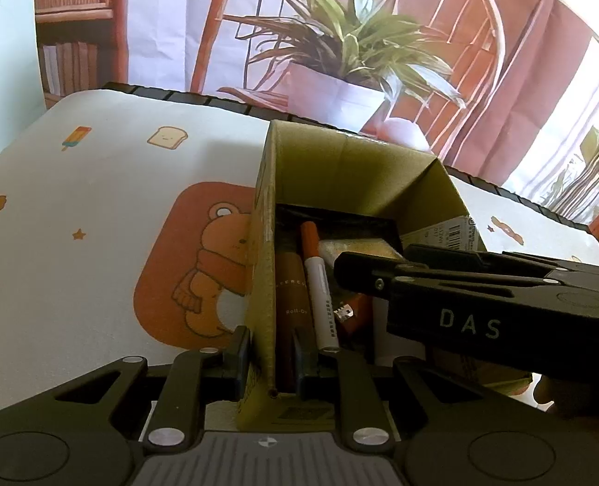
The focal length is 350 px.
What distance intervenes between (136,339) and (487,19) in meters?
0.536

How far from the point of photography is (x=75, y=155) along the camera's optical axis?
322 millimetres

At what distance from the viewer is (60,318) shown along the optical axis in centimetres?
20.7

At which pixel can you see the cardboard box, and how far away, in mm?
[348,171], 292 mm

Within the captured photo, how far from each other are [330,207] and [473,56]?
32.1cm

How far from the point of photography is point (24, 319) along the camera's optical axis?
19.5 centimetres

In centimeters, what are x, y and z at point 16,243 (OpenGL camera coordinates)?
(-24.9, 0.1, -23.2)

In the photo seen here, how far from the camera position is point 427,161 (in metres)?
0.289

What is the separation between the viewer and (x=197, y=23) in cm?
40.5

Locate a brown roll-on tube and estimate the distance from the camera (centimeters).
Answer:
(290, 301), 22.7 centimeters

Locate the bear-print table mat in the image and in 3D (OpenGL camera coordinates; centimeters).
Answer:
[56, 236], at (-21.2, 0.7, -25.0)

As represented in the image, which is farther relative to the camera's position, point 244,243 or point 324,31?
point 324,31

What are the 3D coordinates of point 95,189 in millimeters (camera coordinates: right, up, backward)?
(-200, 55, -297)

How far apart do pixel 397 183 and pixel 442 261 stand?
5.02 inches

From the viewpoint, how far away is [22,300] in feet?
0.667

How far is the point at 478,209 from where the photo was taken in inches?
17.76

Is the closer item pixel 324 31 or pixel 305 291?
pixel 305 291

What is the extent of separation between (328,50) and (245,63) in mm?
121

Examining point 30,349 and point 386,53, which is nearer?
point 30,349

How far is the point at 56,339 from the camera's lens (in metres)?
0.196

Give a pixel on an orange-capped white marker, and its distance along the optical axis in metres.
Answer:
(318,282), 0.250 metres
